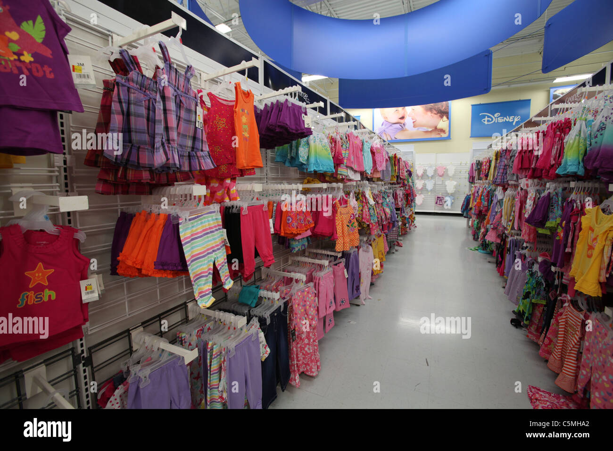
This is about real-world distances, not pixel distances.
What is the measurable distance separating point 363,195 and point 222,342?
3408mm

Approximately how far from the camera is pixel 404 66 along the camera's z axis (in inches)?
152

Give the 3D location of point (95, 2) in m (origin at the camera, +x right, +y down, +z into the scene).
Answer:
(-1.24, -1.30, 1.64)

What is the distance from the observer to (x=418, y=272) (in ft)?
19.5

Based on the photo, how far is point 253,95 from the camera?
2.29 metres

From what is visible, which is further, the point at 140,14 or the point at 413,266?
the point at 413,266

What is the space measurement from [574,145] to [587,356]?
1818mm

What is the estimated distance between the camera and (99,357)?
1.74 metres

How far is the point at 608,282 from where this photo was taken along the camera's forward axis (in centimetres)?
201

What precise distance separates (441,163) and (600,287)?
44.1 ft

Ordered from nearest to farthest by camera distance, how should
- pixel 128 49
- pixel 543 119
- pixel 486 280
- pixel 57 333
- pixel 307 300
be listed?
pixel 57 333 < pixel 128 49 < pixel 307 300 < pixel 543 119 < pixel 486 280

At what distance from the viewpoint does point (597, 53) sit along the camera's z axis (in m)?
10.3

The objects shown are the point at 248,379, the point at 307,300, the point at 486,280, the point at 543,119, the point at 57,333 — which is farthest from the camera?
the point at 486,280

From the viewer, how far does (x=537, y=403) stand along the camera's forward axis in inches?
92.6

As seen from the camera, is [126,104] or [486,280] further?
[486,280]

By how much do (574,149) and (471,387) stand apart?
239 centimetres

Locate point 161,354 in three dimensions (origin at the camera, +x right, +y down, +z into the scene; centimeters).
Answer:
(-90, 80, 174)

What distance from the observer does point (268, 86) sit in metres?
3.30

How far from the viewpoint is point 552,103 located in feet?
13.1

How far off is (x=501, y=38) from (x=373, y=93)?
2.68 meters

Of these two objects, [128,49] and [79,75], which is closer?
[79,75]

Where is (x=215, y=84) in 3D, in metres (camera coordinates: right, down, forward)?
(-0.82, -1.28, 2.54)

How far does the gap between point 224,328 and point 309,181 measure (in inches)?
95.3
